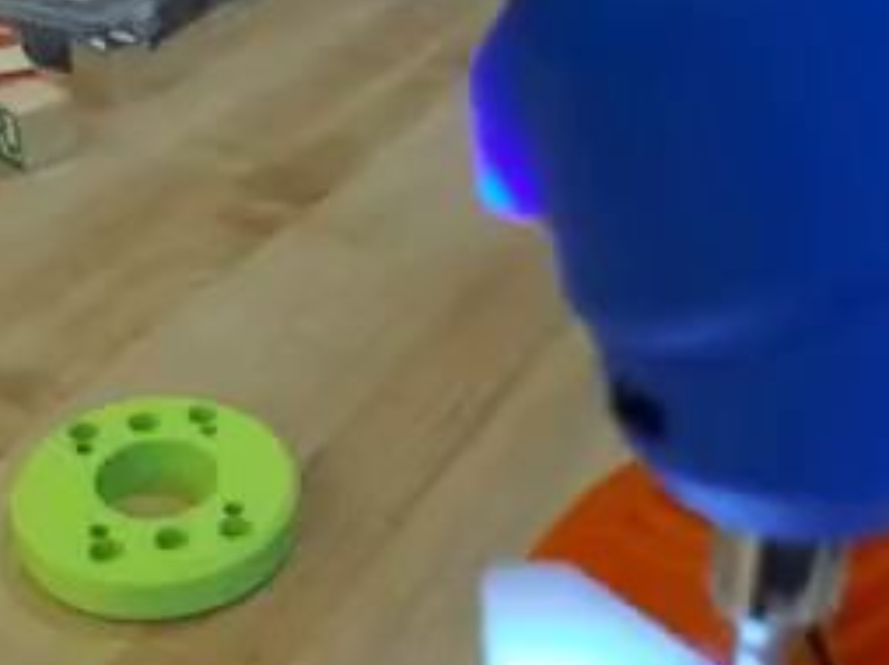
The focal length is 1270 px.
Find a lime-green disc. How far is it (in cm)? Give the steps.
Position in the image: (155, 488)
Opposite edges: (12, 509), (295, 509)
Span in the image = 295 - 12 = 283 px
Physical span ≈ 8.5 cm
Distance = focal length · physical span / span in the image = 1270 · 8.5 / 283 = 38.1 cm
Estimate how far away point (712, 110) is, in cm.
9.3
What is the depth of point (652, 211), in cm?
10.2
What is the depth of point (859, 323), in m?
0.10
